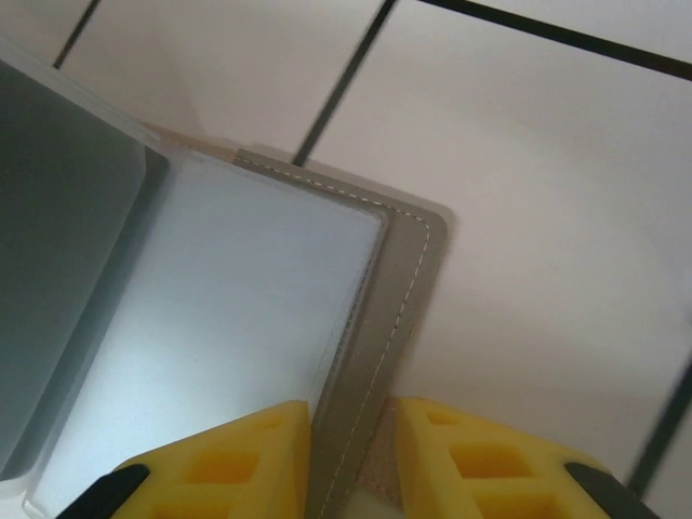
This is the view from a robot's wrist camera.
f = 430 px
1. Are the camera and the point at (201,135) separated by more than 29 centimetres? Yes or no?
no
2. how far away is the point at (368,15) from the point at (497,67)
approx. 4 centimetres
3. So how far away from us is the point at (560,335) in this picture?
approx. 9 centimetres
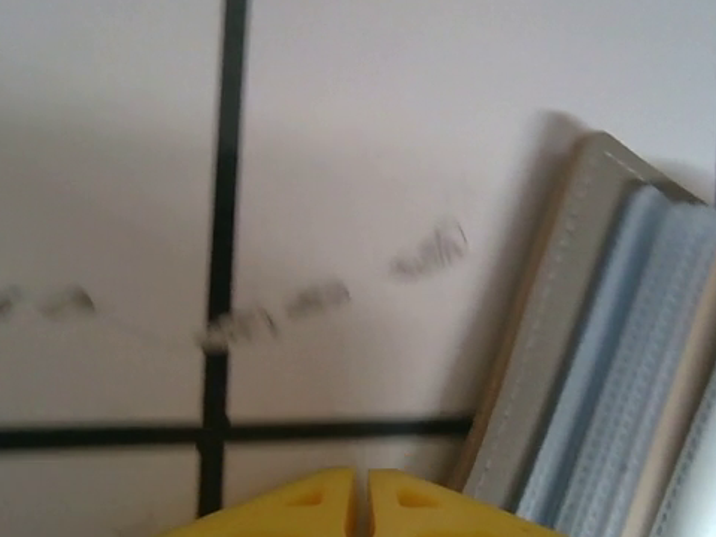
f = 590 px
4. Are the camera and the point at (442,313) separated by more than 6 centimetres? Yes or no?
yes
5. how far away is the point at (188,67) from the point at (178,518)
approx. 7 centimetres
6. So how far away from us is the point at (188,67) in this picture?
approx. 9 centimetres
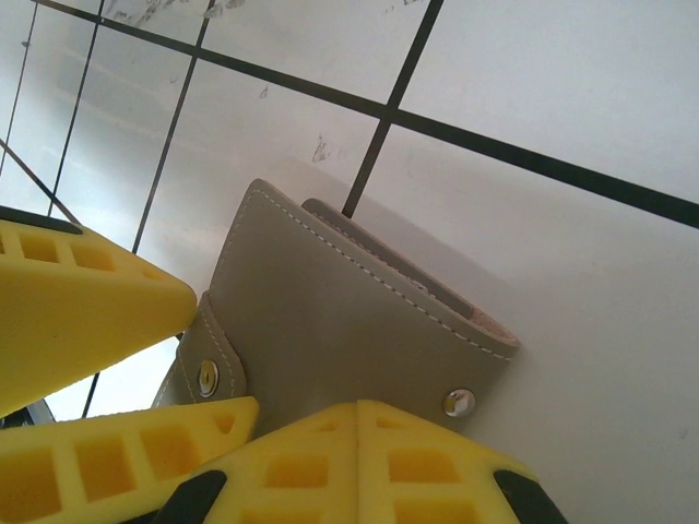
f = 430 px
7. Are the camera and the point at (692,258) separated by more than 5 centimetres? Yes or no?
yes
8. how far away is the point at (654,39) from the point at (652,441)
approx. 7 centimetres
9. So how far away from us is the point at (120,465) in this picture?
approx. 7 centimetres
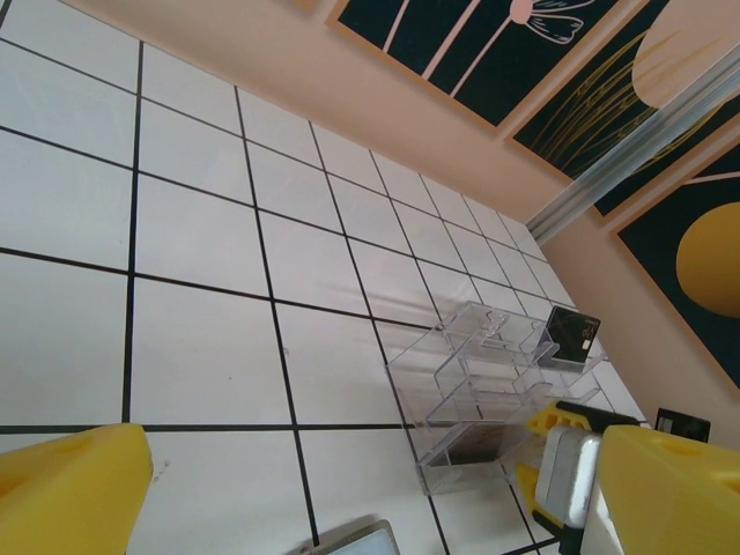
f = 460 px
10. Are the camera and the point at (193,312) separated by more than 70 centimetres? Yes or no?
no
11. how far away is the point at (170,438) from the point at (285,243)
approx. 20 centimetres
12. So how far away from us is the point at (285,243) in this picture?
approx. 40 centimetres
